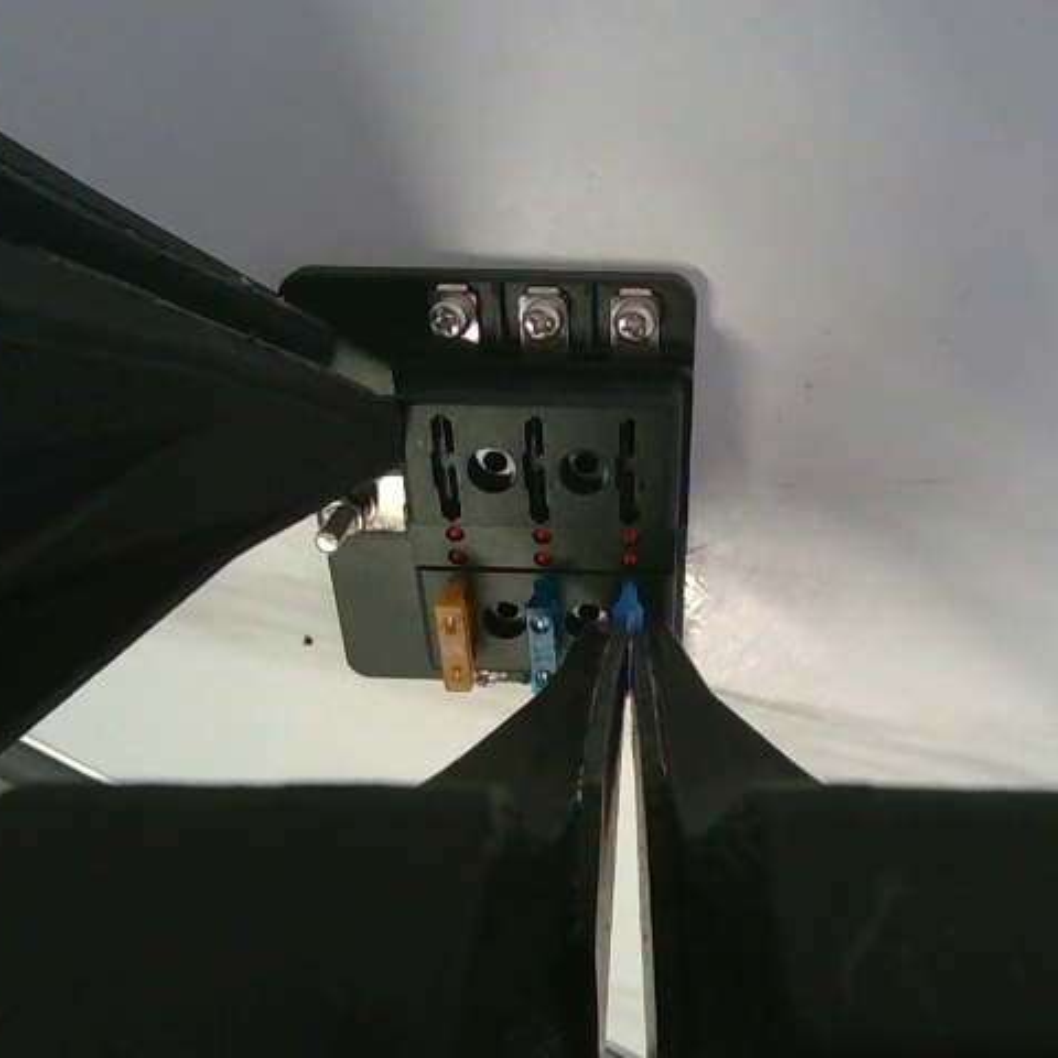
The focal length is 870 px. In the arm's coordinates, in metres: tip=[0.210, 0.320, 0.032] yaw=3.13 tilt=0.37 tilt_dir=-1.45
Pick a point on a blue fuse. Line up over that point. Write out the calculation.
Blue fuse: pixel (541, 611)
Where the gripper would land: (620, 568)
Error right in the image: about -0.012 m
Error up in the image: about 0.006 m (measured parallel to the ground, though from here the point appears below the landing spot)
Image right, in the arm's axes = (cos(yaw), sin(yaw)) = (cos(3.13), sin(3.13)) = (-1.000, 0.012)
Image up, in the arm's axes = (-sin(yaw), cos(yaw)) = (-0.012, -1.000)
Move = error right * image right + error up * image up = -0.012 * (-1.000, 0.012) + 0.006 * (-0.012, -1.000) = (0.012, -0.006) m
Goal = tip + move = (0.210, 0.320) + (0.012, -0.006) = (0.222, 0.314) m
Distance to move = sqrt(0.012^2 + (-0.006)^2) = 0.013 m
Lined up already (within 0.02 m)? 0.013 < 0.02, so yes
